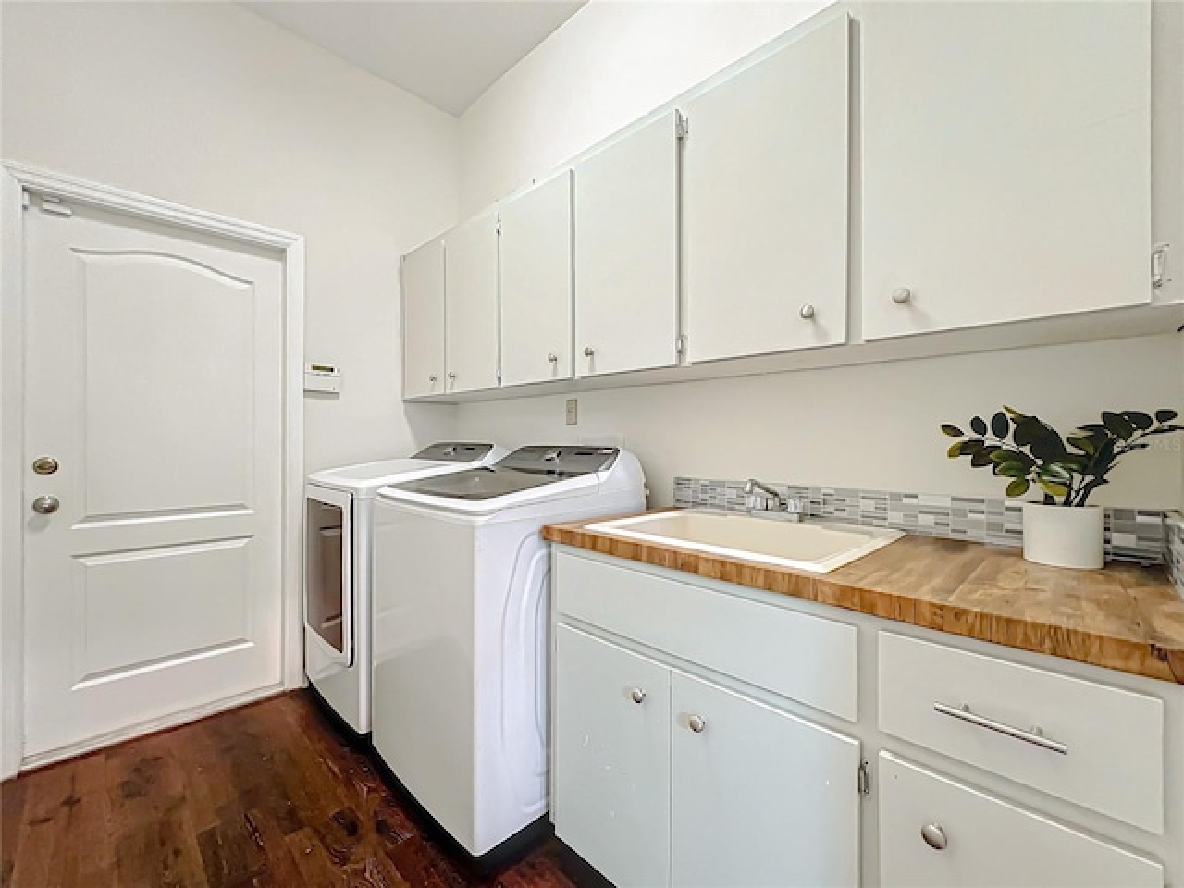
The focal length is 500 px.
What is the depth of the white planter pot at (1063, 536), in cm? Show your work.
Edge pixels: (1022, 535), (1104, 535)
True size ≈ 15.5 cm
Size in pixels = 1104 − 1022 = 82 px
Distance = focal length × true size ÷ size in pixels = 500 × 15.5 ÷ 82 = 94.5 cm
